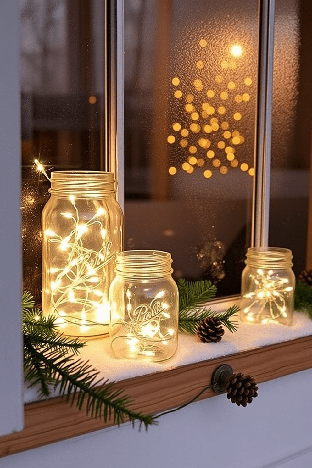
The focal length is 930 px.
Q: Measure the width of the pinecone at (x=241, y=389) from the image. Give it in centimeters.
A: ~3.5cm.
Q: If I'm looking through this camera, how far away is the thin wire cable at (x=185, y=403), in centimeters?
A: ~97.9cm.
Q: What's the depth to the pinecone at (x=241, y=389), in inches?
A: ~38.2in.
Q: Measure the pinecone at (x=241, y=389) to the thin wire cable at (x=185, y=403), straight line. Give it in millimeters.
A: ~62mm.
